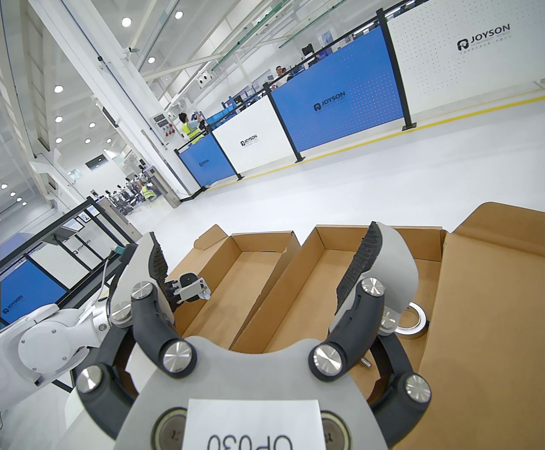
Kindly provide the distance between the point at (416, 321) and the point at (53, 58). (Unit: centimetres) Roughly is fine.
583 centimetres
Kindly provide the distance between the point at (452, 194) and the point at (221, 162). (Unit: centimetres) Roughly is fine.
350 centimetres
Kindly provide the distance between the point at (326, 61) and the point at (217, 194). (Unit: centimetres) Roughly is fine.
264 centimetres
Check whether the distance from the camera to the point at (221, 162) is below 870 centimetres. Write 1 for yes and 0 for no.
1
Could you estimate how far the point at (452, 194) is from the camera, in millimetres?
1189 millimetres
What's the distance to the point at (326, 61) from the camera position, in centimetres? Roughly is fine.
220 centimetres
